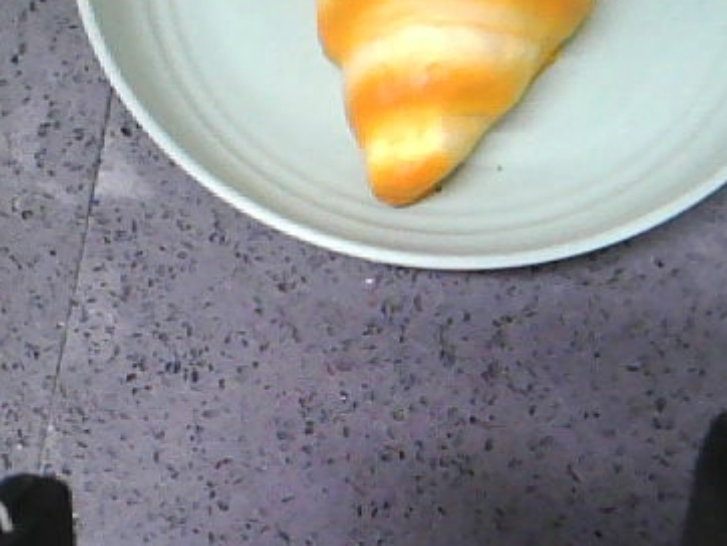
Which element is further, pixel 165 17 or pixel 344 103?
pixel 165 17

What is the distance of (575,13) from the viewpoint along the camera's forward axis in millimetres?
243

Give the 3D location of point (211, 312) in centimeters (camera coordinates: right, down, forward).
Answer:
(-3.9, 1.0, 25.2)

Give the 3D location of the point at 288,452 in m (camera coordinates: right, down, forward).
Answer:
(-0.018, 0.044, 0.242)

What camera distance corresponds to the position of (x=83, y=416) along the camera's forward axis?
0.809 feet

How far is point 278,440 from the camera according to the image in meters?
0.24

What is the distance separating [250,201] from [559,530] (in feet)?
0.35

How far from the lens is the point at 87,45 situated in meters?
0.27

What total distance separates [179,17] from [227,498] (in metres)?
0.13

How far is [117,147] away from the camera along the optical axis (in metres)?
0.27

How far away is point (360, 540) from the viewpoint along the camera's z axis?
23.6cm

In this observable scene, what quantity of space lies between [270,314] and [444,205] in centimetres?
5.2

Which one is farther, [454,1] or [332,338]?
[332,338]

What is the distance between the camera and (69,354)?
251 mm

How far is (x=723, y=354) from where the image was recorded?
24.4cm

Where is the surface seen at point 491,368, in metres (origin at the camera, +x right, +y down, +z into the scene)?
(0.032, 0.024, 0.246)

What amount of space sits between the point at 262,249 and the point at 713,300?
115 millimetres

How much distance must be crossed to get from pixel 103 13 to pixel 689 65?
0.492 feet

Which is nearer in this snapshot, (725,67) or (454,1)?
(454,1)

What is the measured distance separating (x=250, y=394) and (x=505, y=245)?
0.239ft

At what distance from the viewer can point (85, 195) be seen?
262 millimetres
